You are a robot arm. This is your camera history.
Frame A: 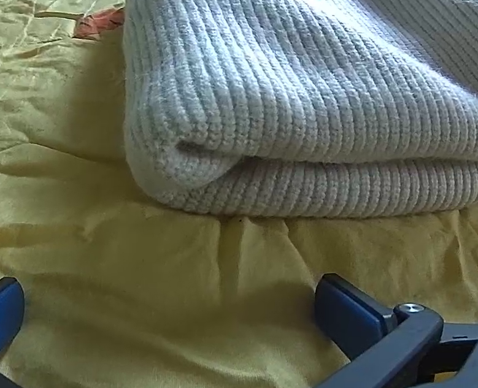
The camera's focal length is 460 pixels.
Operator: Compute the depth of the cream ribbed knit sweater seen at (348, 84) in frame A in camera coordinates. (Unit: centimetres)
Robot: 15.8
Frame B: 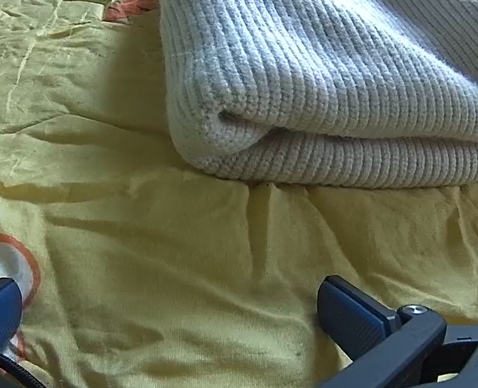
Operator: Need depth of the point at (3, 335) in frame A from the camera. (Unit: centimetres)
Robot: 11.5
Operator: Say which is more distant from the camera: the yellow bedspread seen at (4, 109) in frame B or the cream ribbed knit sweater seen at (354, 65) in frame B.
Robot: yellow bedspread
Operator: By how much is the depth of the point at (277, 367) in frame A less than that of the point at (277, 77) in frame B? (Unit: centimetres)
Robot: 3.5
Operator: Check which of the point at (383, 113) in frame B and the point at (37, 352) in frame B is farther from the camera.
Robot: point at (383, 113) in frame B
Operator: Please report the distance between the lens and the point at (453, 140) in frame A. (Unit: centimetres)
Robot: 16.4
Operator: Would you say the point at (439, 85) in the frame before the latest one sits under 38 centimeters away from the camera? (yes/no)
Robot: Yes
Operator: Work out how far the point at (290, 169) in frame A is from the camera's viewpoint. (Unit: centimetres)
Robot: 16.8
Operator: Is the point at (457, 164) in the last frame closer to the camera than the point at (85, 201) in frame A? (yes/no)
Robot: No
